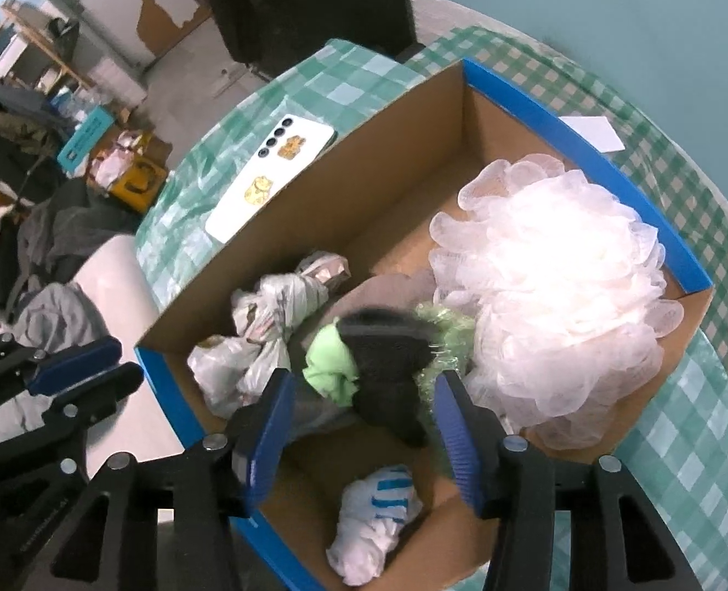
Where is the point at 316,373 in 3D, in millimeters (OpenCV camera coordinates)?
(-32, 52, 221)

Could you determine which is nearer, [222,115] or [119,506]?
[119,506]

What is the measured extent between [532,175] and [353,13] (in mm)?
966

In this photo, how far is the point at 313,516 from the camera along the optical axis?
20.9 cm

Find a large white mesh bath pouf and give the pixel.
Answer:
(552, 294)

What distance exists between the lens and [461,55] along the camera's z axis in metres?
0.702

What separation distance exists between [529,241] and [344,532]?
0.685ft

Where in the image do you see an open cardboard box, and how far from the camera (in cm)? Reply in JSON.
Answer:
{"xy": [377, 158], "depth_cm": 22.1}

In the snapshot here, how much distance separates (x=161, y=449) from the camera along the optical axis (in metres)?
0.579

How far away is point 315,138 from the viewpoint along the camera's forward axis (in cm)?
31.7

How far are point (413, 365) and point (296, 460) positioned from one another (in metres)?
0.147

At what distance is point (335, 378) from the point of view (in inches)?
8.54

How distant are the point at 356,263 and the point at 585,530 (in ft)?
0.827

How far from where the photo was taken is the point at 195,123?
1382 millimetres

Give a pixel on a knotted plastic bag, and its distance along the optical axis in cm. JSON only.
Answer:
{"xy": [267, 316], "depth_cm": 21.8}

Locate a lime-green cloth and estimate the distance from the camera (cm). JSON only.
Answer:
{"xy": [330, 368], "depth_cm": 21.4}

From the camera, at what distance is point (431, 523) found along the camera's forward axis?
0.203 metres

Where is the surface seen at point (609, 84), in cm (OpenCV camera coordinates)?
(60.2, -51.4, 53.8)

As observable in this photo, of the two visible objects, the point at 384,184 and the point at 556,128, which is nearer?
the point at 556,128

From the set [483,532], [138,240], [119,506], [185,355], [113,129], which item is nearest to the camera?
[119,506]

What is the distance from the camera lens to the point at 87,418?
103 millimetres
